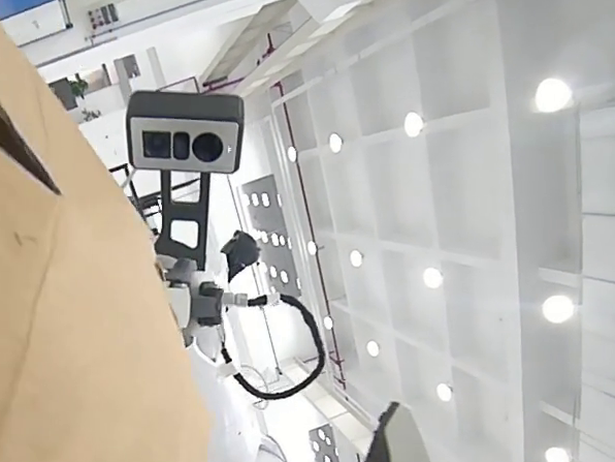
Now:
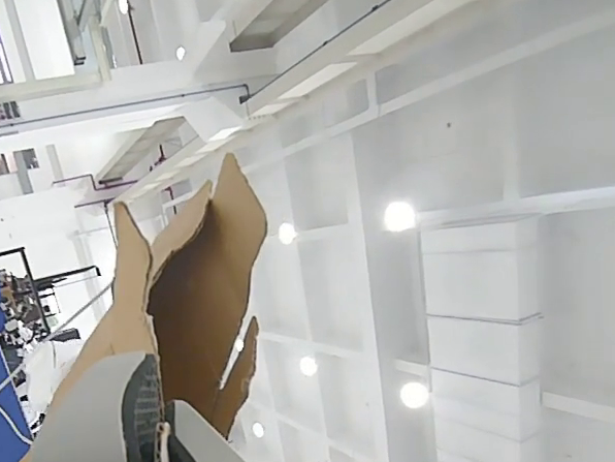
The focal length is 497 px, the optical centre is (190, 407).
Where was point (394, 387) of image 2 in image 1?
[535, 299]
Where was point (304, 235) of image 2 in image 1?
[435, 124]
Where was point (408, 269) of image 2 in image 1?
[560, 158]
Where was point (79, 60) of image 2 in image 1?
out of view
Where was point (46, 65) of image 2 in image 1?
out of view
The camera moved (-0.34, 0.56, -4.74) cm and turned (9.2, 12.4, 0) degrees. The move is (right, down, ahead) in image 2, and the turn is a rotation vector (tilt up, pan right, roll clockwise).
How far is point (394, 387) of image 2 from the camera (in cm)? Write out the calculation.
In image 1: (535, 299)
Lens distortion: too large to triangulate
Depth ~ 525.0 cm
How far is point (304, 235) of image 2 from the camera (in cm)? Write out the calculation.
In image 1: (435, 124)
Lens distortion: too large to triangulate
Depth ~ 590.0 cm
